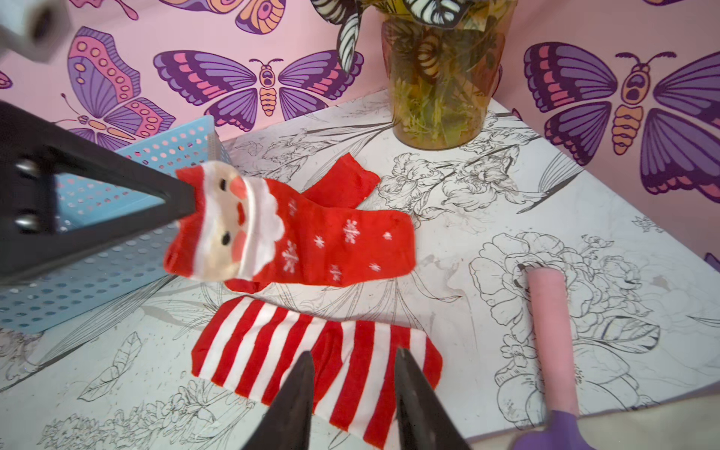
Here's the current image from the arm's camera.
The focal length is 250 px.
Q: How far back from the lens is the red snowflake sock located at [331, 242], in centimeters? Reply in plain English.
A: Estimated at 27.5 cm.
Q: Any idea how far the red-white striped sock located at [272, 343] is from the red snowflake sock located at [331, 242], in centimeters? Reply in plain English.
A: Somewhere around 10.9 cm.
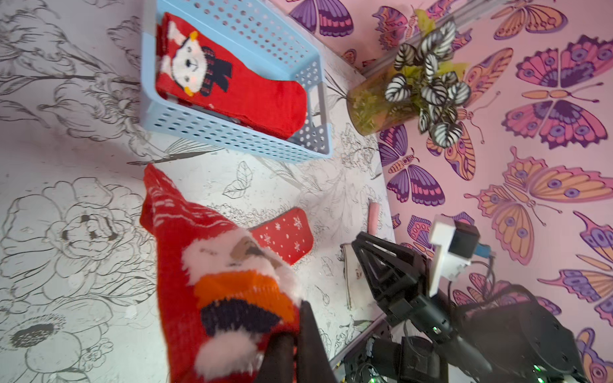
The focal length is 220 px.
Q: How far back from the lens is point [493, 179], in centimeters? Reply in plain English.
A: Estimated at 59.7 cm.
Q: Any idea how far point [38, 27] is from point [406, 261], in centimeters? Reply in plain English.
A: Somewhere around 49.5 cm.
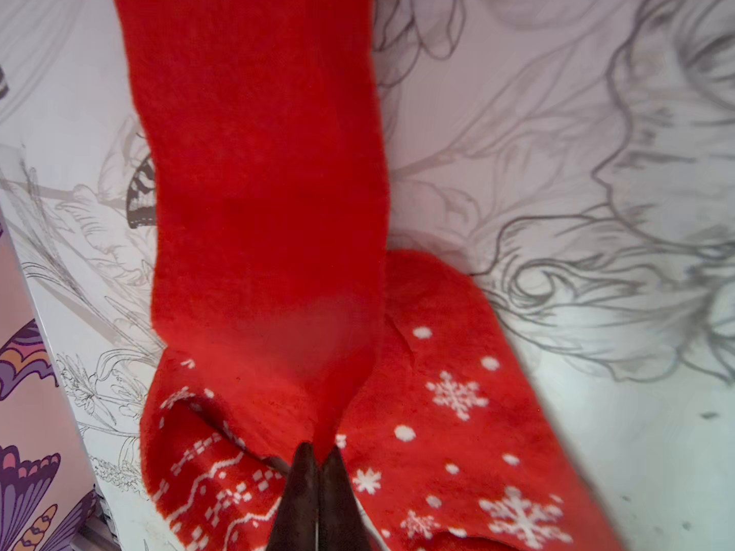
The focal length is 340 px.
Q: How far back from the lens is point [534, 424], in centimeters? Reply in plain English.
A: Estimated at 10.8 cm.
Q: Any idea how far the plain red strip located at [270, 181] is from the zigzag sock located at [196, 478], in centimeters? Reply in plain English.
A: Somewhere around 13.2 cm.
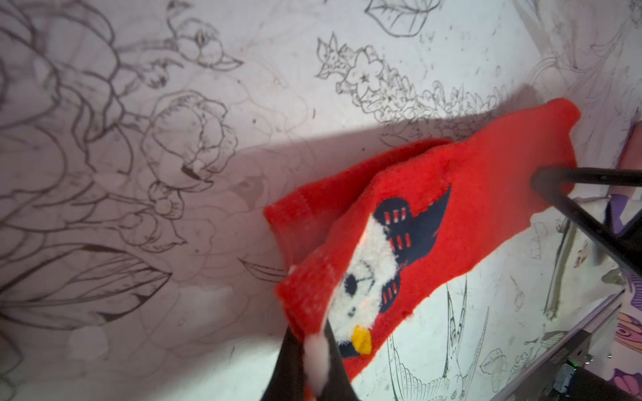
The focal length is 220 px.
Q: How far back from the lens is the penguin sock located at [451, 209], in centimeters? Reply in plain English.
A: Estimated at 12.3 cm.
Q: Any idea how far point [439, 189] is from the penguin sock located at [451, 209], in centimeters? Reply in plain English.
A: Somewhere around 1.9 cm.
